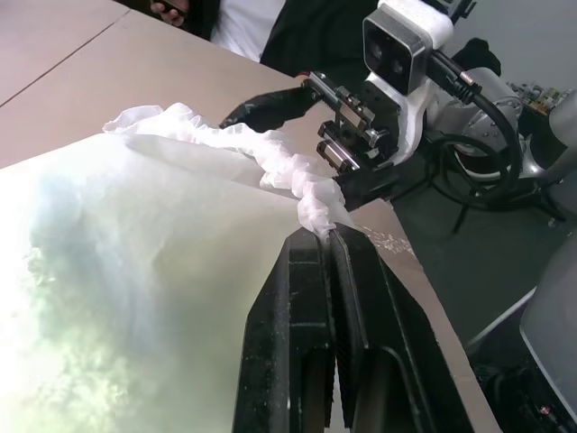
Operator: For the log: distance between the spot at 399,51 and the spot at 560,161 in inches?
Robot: 6.9
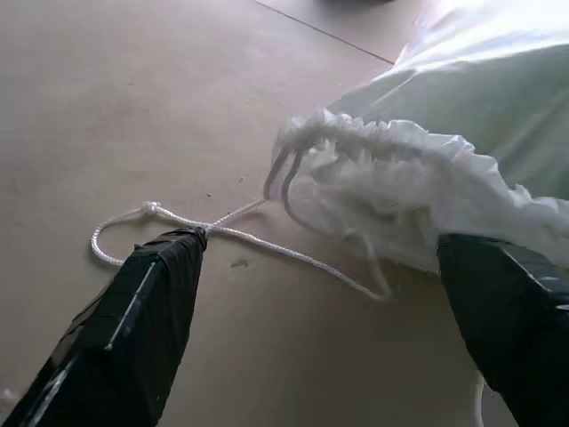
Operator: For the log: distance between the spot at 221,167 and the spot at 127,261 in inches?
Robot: 5.3
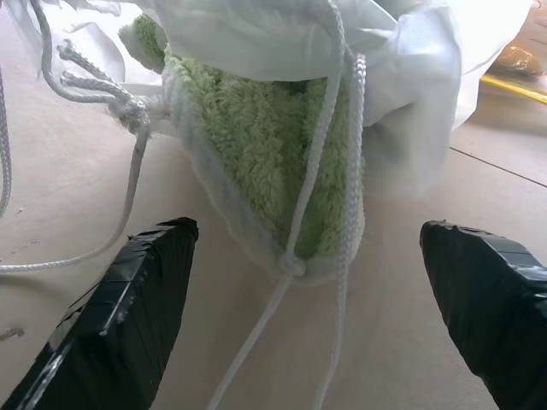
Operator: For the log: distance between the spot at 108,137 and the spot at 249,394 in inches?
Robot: 5.4
